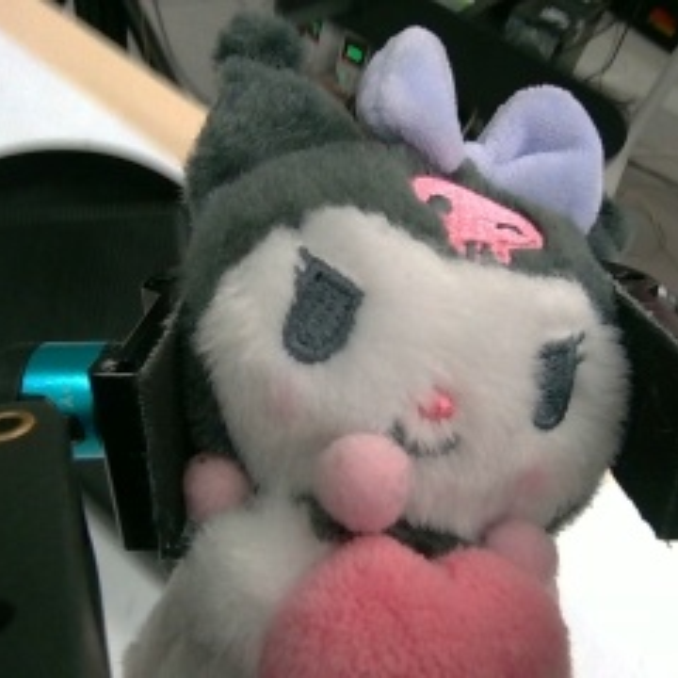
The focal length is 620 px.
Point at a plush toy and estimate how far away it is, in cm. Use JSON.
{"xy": [396, 331], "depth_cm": 7.5}
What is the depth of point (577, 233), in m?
0.095
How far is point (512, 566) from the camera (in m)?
0.069
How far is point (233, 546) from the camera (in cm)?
6.9
